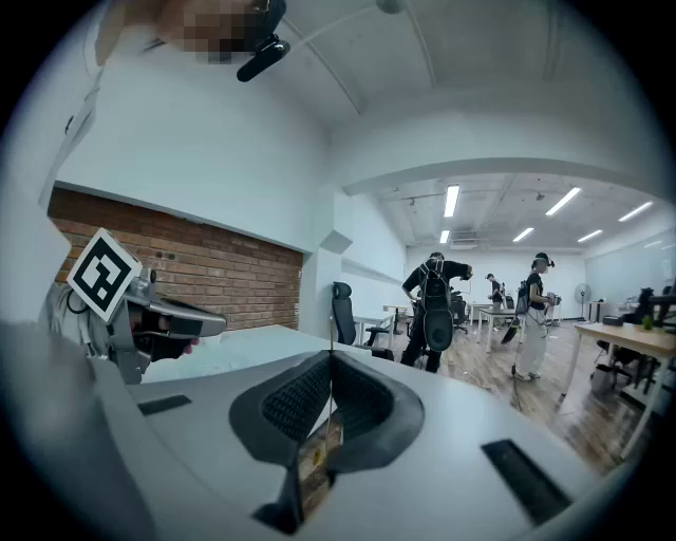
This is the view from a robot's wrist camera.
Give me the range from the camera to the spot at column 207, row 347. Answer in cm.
61.7 cm or so.

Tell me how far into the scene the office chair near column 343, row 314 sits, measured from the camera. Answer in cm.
It's roughly 151.4 cm from the lens.

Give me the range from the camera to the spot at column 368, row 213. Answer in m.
Close to 2.694 m.

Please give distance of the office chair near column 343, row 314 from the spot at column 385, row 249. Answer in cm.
They're about 232.2 cm apart.

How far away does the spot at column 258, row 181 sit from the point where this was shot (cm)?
The depth is 96.4 cm.

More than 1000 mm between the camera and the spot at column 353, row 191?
yes

